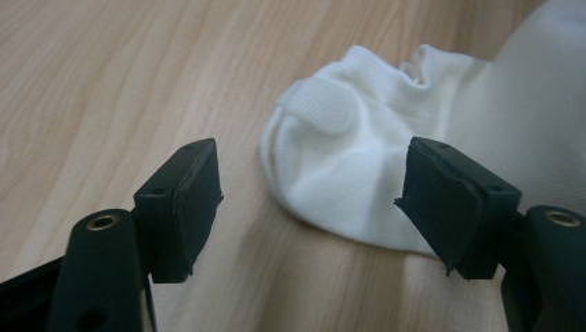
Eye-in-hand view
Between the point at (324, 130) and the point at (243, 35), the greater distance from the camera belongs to the point at (243, 35).
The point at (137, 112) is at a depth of 14.6 cm.
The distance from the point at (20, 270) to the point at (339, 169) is 13.1 cm.
